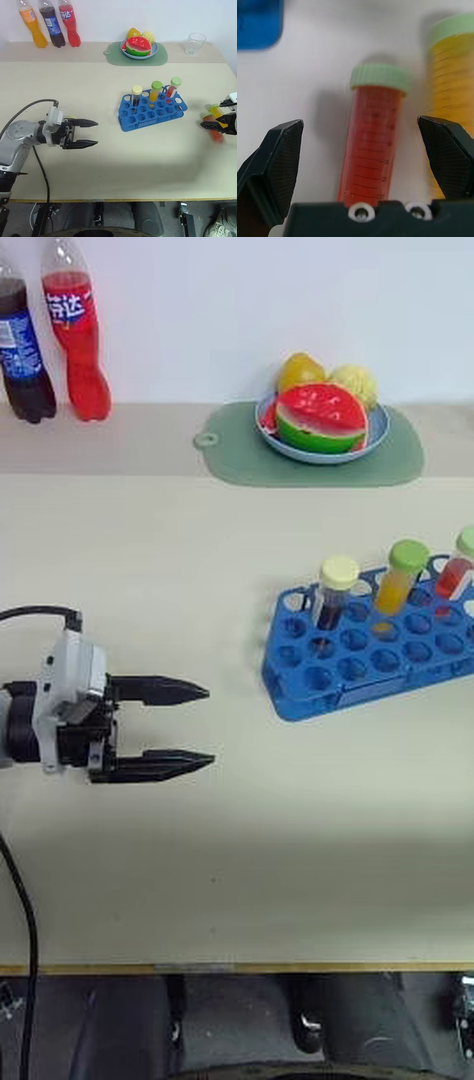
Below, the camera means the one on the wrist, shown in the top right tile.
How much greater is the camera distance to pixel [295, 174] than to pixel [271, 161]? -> About 2.2 cm further away.
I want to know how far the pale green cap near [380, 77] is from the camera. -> Approximately 10.5 cm.
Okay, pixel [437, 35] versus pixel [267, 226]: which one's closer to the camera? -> Pixel [267, 226], it seems.
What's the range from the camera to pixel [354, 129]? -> Pixel [354, 129] sits about 10.9 cm away.
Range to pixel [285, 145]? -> That's 7.5 cm.
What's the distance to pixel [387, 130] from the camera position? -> Looks like 10.6 cm.
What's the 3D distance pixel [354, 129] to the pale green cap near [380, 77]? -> About 3.1 cm apart.
